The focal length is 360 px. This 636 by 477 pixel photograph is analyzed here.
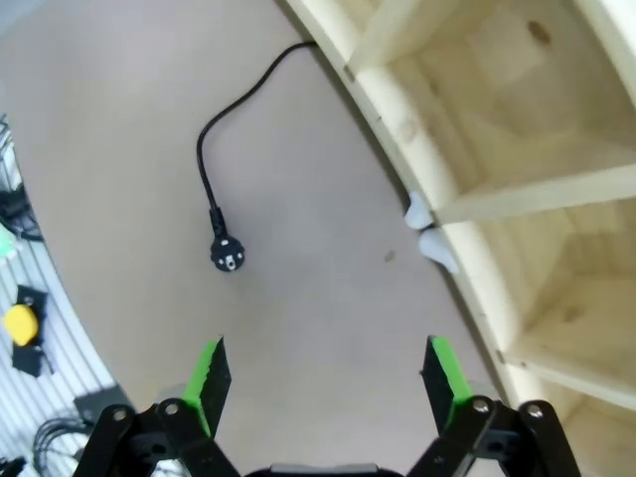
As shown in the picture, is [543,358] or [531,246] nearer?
[543,358]

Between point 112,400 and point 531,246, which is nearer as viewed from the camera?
point 531,246

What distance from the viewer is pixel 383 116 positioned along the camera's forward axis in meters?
0.35

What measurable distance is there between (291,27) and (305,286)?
33.1 cm

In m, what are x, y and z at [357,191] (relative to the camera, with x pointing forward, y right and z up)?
(0.418, 0.045, 0.065)

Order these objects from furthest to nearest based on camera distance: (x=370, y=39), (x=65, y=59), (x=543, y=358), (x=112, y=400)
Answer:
(x=112, y=400), (x=65, y=59), (x=543, y=358), (x=370, y=39)

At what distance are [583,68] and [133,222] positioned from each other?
510 millimetres

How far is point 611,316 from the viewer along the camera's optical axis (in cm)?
30.0

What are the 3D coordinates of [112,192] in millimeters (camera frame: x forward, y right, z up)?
(360, -234, 62)

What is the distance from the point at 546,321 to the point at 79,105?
635 millimetres

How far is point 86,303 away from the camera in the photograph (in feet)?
1.14

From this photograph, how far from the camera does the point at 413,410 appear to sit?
42.6 cm

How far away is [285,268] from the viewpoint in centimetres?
39.8

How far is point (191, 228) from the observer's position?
1.242 feet

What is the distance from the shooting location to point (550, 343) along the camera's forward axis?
1.103 feet

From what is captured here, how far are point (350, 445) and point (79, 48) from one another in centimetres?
63.2

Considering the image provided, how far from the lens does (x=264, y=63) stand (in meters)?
0.40

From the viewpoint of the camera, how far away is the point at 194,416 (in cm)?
8.9

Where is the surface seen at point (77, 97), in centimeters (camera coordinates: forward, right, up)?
(35.1, -30.2, 18.7)

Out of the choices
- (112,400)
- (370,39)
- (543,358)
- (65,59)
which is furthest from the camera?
(112,400)

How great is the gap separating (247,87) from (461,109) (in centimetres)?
25.2

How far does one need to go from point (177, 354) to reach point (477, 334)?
1.250 feet
